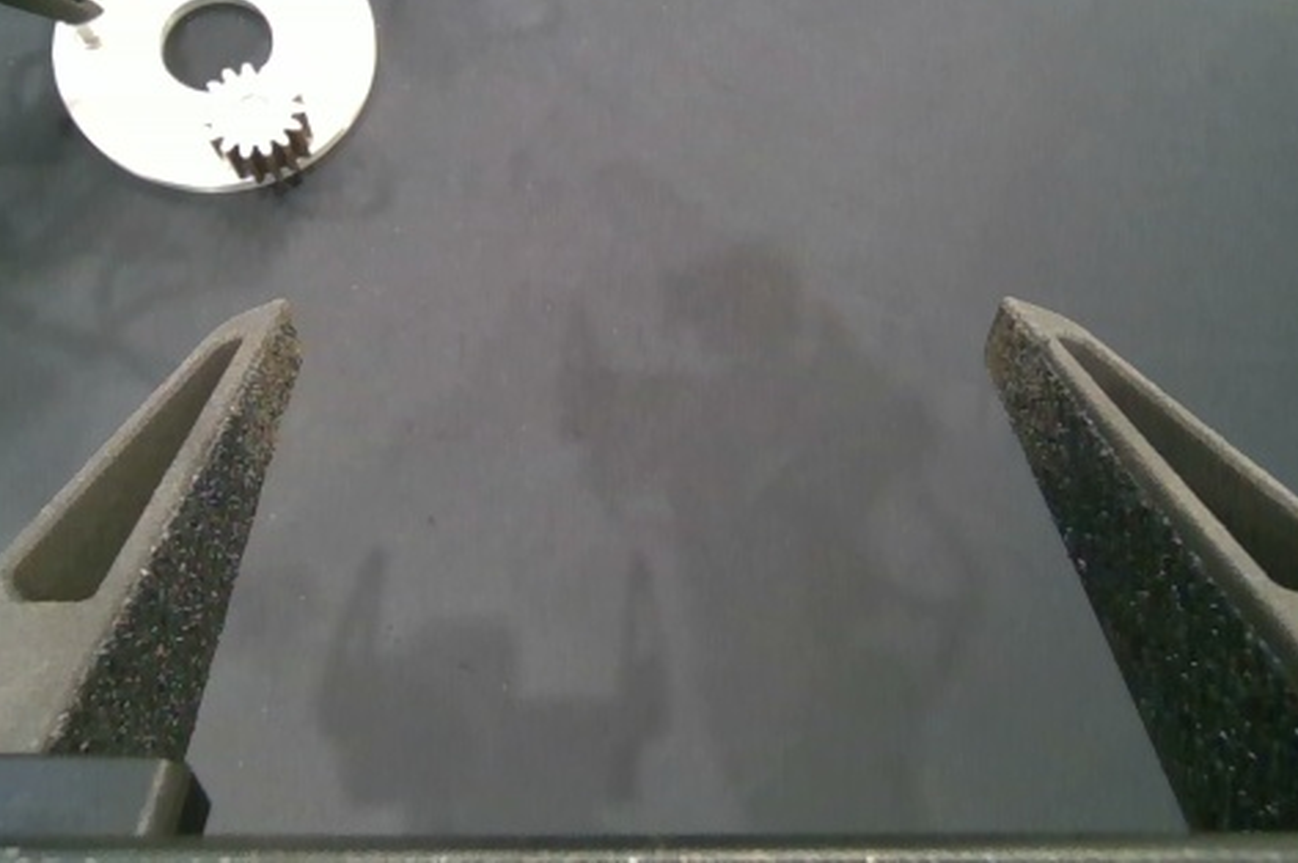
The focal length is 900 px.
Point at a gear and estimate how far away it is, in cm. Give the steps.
Location: (257, 116)
Opposite edges: (256, 71), (263, 178)
Size in pixels = sqrt((263 - 256)^2 + (178 - 71)^2) = 107 px
Physical size ≈ 4.3 cm
Depth = focal length * physical size / size in pixels = 900 * 4.3 / 107 = 36.2 cm
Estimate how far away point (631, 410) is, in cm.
38.0
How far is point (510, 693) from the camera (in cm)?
34.8
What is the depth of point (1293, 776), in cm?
7.1
